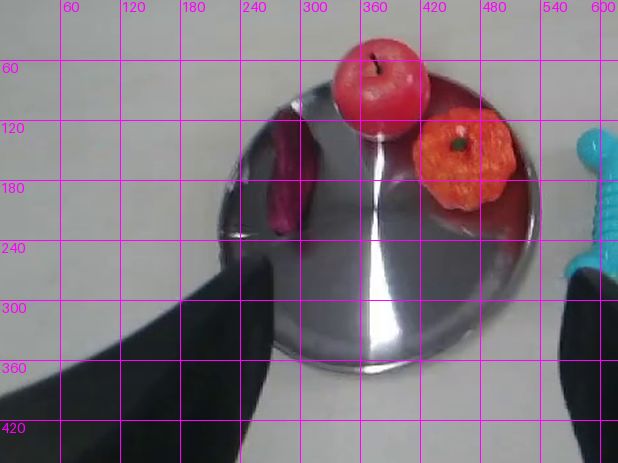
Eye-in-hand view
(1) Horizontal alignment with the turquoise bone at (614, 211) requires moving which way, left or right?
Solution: right
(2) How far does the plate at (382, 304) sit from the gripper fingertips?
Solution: 38.9 centimetres
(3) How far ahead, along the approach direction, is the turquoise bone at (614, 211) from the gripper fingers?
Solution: 33.0 centimetres
